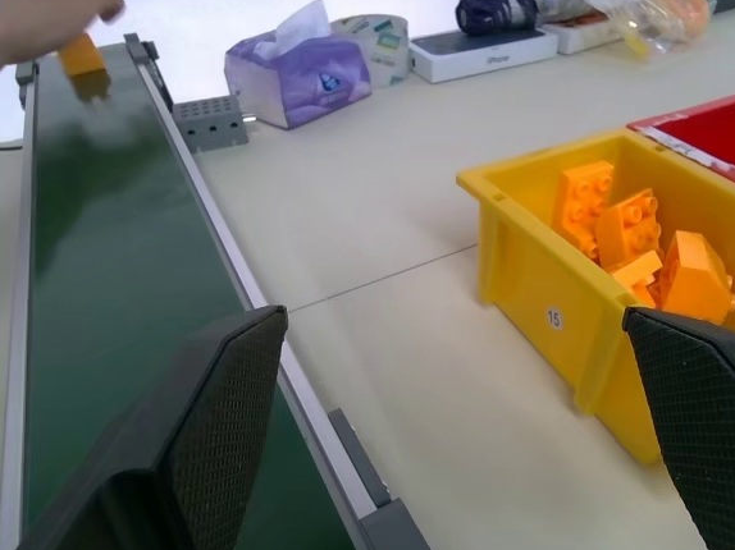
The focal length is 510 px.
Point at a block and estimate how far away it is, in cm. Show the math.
Pixel: (628, 230)
Edge pixels: (597, 237), (656, 222)
Apparent span = √((656 − 597)² + (237 − 222)²) = 61 px
True span ≈ 3.3 cm
Depth = focal length × true span ÷ apparent span = 510 × 3.3 ÷ 61 = 27.6 cm
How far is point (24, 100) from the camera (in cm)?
40.1
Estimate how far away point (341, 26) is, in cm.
58.8
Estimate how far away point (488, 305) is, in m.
0.302
